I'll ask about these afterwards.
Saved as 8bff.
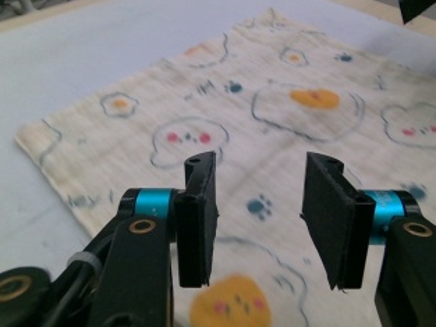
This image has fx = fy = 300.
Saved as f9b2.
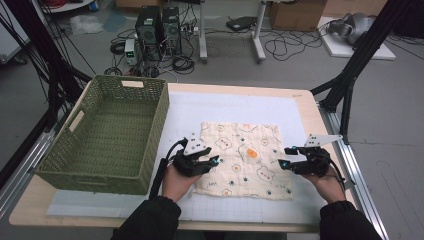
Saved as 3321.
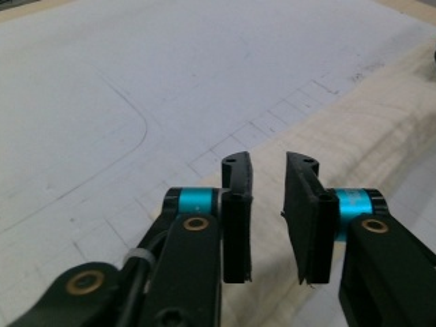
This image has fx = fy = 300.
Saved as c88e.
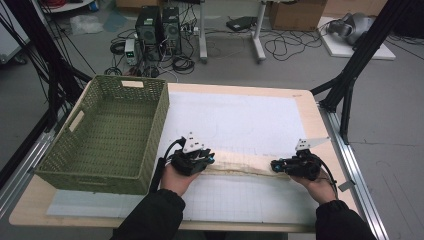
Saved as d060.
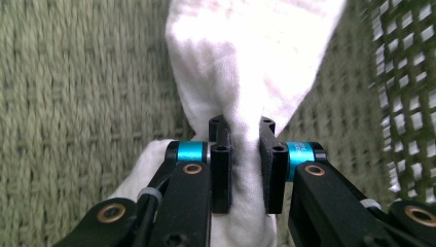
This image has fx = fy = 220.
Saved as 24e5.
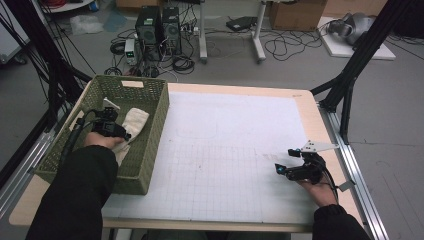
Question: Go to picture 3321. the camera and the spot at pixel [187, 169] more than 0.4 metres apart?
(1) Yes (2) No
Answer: 2

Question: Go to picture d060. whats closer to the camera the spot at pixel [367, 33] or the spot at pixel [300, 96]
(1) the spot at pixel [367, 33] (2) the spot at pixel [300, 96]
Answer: 2

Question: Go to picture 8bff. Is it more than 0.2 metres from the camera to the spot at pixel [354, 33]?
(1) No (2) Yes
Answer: 2

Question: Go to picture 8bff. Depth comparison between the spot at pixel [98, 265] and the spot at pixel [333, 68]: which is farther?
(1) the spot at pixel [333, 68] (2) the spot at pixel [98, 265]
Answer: 1

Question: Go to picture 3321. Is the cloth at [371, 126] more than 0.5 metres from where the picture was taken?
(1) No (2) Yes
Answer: 1

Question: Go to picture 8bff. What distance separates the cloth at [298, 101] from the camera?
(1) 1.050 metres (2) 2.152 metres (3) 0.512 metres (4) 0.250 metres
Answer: 4

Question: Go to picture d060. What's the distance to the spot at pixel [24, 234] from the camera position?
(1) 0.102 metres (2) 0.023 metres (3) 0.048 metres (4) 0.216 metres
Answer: 1

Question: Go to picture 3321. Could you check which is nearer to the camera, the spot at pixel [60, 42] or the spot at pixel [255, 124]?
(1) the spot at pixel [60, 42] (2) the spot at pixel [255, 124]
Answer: 2

